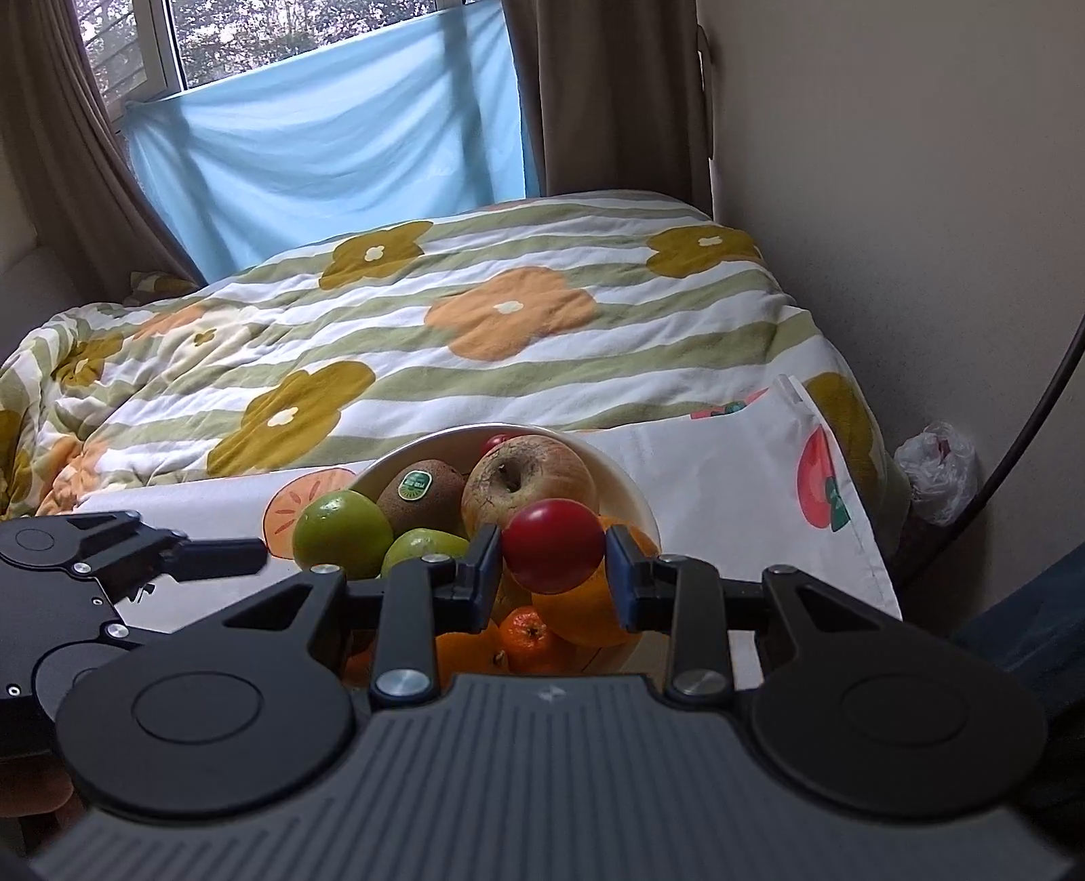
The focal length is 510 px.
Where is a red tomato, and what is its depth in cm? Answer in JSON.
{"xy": [555, 543], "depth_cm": 13.4}
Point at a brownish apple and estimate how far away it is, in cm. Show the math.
Position in the image: (529, 469)
Opposite edges: (463, 492), (587, 468)
Size in pixels = √((587 - 463)² + (492 - 468)²) = 126 px
Real size ≈ 6.5 cm
Depth = focal length × real size / size in pixels = 510 × 6.5 / 126 = 26.3 cm
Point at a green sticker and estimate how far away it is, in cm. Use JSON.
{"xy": [416, 481], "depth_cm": 28.4}
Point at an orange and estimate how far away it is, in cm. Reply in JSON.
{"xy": [582, 616], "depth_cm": 19.3}
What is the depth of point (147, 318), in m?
1.053
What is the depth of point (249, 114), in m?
1.136
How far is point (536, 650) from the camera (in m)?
0.207
